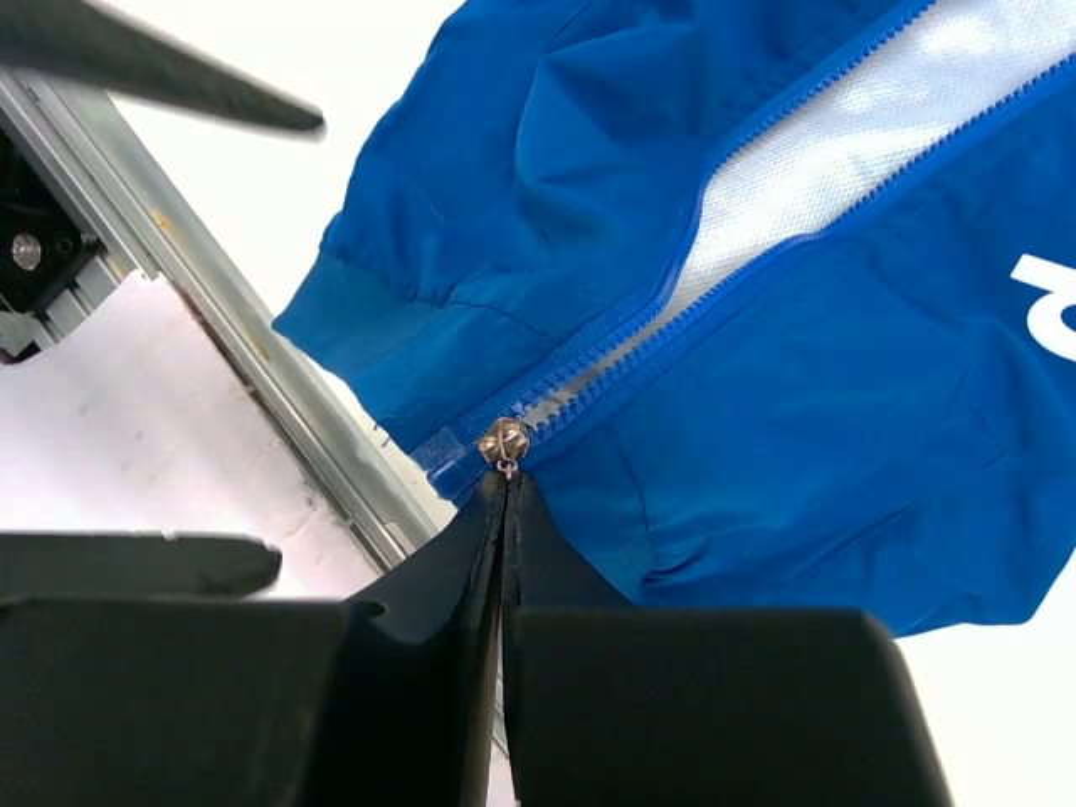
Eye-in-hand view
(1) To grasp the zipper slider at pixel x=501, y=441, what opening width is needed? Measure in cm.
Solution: Around 1.0 cm
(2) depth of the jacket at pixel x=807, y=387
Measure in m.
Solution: Around 0.271 m
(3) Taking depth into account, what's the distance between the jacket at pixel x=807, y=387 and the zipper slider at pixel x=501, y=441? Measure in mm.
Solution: Around 170 mm
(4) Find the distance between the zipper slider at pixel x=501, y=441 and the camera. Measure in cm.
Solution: Around 15.1 cm
